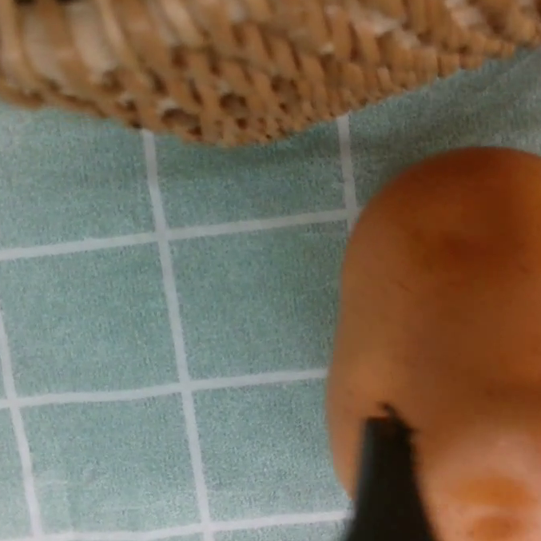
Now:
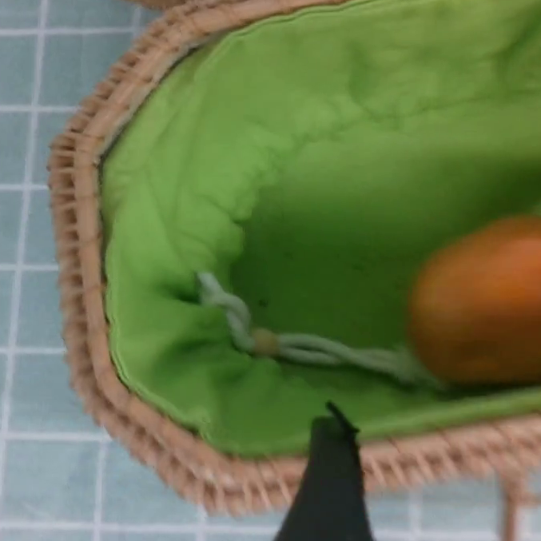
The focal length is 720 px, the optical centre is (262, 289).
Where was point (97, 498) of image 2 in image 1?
out of view
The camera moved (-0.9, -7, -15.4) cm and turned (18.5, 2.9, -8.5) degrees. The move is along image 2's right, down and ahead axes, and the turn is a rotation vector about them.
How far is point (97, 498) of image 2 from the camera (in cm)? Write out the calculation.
In image 1: out of view, so can't triangulate
Estimated depth ≈ 33.5 cm
